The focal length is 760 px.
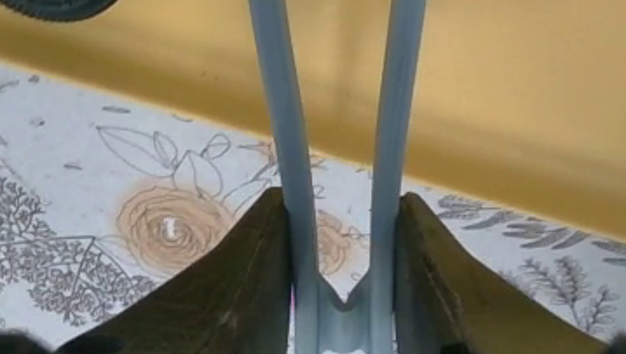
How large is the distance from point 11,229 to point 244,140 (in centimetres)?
9.3

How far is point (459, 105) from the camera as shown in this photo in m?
0.199

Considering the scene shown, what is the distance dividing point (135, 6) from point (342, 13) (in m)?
0.054

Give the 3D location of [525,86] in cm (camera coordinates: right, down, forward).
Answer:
(5.5, -2.4, 19.3)

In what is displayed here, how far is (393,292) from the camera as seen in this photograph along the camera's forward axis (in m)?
0.136

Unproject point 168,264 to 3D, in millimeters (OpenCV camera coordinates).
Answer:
(-48, 28, 256)

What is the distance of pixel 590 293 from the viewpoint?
0.238 m

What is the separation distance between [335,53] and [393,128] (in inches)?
2.54

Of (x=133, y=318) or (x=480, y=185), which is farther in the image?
(x=480, y=185)

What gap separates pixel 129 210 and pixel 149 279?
3.1 centimetres

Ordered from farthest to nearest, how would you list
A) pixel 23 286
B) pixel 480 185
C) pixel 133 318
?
pixel 23 286
pixel 480 185
pixel 133 318

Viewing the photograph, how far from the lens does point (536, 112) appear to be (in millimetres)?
197

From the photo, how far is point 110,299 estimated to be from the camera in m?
0.272

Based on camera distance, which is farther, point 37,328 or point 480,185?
point 37,328

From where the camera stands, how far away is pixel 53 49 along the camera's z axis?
199mm

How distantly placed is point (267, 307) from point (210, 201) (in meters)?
0.139

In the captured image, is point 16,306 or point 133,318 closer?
point 133,318

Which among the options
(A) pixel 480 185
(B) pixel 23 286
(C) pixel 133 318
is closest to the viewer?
(C) pixel 133 318

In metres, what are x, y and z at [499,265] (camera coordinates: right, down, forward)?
(0.059, 0.027, 0.237)

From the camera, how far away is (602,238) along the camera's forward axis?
0.735 feet

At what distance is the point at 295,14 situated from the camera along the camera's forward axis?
0.190 meters

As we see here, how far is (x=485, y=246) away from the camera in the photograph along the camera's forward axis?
0.764 feet
